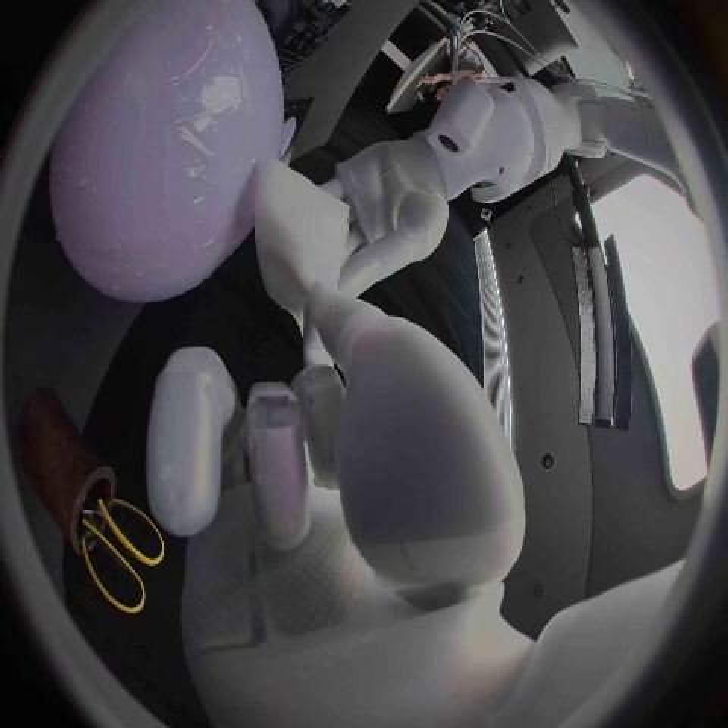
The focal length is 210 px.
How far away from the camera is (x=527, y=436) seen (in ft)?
3.78

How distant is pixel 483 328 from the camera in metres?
1.69

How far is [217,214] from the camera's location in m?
0.08

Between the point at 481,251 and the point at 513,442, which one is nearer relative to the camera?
the point at 513,442

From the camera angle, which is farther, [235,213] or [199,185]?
[235,213]

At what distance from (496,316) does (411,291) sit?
127.5 cm

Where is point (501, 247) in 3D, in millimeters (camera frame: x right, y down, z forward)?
(1806, -1167, 2060)

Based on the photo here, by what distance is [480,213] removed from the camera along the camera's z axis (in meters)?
2.35

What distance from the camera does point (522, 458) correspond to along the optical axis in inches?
44.28

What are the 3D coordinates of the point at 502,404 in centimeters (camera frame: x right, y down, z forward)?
(117.0, 27.0, 140.3)

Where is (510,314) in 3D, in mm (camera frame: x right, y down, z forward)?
(1484, -377, 1654)

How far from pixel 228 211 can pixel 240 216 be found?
0.01 metres

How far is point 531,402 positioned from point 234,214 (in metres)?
1.80

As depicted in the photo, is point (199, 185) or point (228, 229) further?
point (228, 229)

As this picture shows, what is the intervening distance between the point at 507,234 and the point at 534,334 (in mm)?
1394

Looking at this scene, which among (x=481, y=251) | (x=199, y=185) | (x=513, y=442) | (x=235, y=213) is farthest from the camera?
(x=481, y=251)

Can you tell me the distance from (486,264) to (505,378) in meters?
1.32

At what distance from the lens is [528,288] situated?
1.53 meters

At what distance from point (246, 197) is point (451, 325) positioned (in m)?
1.42

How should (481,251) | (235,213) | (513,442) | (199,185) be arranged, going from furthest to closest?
(481,251)
(513,442)
(235,213)
(199,185)

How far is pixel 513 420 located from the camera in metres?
1.30

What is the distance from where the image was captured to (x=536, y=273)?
4.901 feet

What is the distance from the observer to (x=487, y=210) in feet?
7.49
